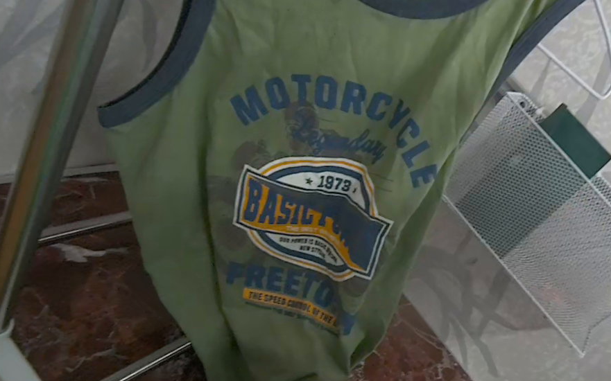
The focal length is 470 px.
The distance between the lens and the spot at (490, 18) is 386 mm.
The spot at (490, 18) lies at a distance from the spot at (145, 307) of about 456 mm.
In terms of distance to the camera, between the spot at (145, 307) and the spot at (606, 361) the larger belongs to the spot at (606, 361).
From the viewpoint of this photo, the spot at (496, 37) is 388 mm away.
